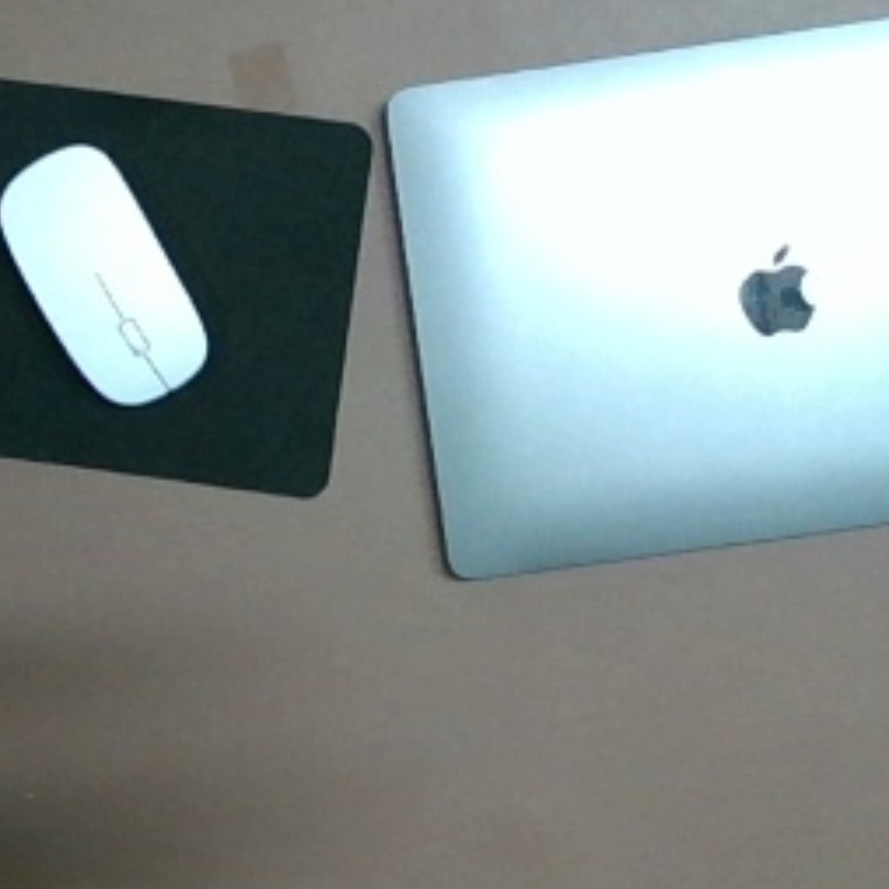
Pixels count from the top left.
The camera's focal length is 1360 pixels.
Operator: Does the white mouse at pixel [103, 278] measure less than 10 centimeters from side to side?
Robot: yes
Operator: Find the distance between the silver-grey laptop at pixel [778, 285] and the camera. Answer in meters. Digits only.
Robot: 0.571
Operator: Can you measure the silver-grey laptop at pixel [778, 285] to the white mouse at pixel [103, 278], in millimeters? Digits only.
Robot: 283
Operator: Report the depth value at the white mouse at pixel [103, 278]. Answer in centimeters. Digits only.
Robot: 56.3
